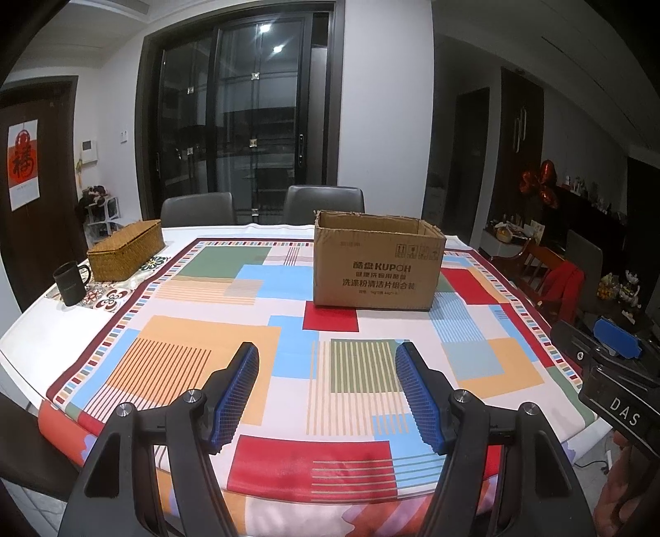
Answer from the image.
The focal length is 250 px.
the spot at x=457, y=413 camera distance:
6.9cm
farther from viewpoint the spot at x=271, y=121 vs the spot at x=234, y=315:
the spot at x=271, y=121
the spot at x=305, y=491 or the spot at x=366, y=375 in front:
the spot at x=305, y=491
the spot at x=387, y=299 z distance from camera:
45.9cm
